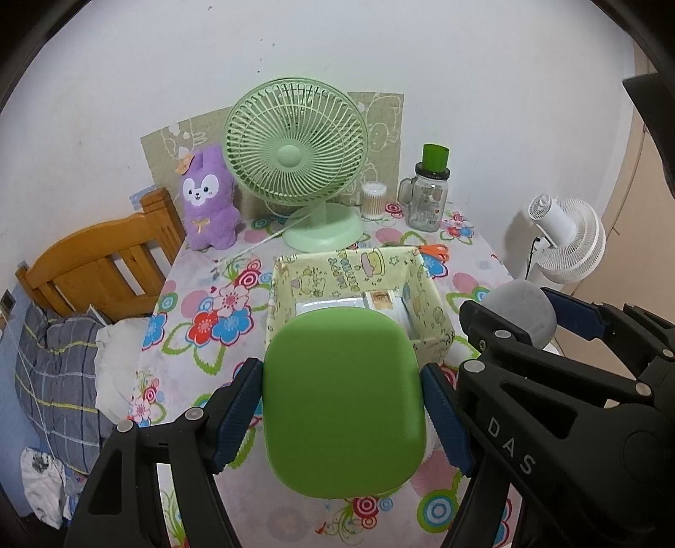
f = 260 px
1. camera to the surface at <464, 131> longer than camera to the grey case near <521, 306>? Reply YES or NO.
YES
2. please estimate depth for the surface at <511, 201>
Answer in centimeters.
66.9 centimeters
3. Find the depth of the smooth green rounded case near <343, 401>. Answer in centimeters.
10.4 centimeters
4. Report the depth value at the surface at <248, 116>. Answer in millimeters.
270 millimeters
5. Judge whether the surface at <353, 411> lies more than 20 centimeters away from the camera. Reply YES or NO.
NO
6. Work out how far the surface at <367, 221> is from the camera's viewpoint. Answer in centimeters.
56.8 centimeters
